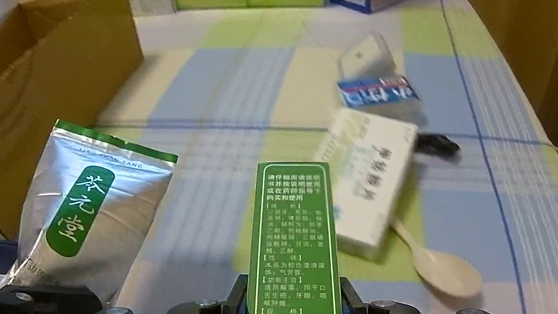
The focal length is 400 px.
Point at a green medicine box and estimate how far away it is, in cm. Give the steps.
Pixel: (296, 275)
Edges: (248, 280), (339, 280)
Apparent span = 339 - 248 = 91 px
Real span: about 2.7 cm
Depth = focal length * real span / apparent span = 400 * 2.7 / 91 = 11.9 cm
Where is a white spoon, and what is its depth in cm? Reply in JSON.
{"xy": [442, 270], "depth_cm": 27.7}
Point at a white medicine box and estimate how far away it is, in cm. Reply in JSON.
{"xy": [369, 183], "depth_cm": 30.5}
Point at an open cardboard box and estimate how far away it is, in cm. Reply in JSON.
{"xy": [24, 108], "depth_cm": 31.7}
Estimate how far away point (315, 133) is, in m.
0.40
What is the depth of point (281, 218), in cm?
13.3
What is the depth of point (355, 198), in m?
0.30
